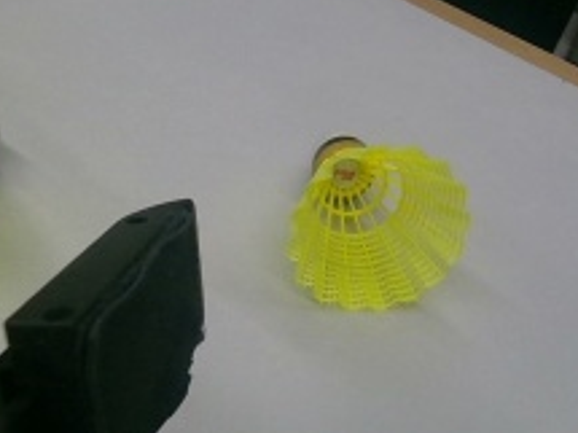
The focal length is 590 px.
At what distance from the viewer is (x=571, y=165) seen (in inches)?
12.38

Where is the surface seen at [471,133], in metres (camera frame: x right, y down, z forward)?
(0.104, -0.047, 0.320)

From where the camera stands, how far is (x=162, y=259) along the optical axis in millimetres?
84

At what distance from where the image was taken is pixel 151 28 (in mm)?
335

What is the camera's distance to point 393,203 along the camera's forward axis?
23.3cm

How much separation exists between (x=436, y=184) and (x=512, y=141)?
0.484 feet

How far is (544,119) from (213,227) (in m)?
0.235

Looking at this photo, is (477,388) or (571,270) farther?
(571,270)

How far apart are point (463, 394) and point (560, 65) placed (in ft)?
1.262

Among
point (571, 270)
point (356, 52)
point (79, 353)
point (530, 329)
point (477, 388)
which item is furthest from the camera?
point (356, 52)

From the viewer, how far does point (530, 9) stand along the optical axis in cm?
157.4

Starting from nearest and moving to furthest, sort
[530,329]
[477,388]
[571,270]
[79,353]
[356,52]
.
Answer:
[79,353], [477,388], [530,329], [571,270], [356,52]

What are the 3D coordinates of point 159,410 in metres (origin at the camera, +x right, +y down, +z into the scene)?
(-0.017, 0.027, 0.085)

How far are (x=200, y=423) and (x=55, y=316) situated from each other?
11.2 cm

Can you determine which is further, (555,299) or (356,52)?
(356,52)

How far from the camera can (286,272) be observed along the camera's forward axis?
0.714 feet

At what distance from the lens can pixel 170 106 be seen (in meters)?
0.283

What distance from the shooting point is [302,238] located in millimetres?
207

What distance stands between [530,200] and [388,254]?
10.4 cm

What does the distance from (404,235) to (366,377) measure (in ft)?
0.192

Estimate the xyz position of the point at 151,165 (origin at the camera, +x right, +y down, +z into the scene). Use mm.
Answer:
(-55, -21, 248)

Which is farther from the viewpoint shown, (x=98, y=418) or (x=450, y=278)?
(x=450, y=278)

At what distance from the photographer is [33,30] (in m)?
0.309
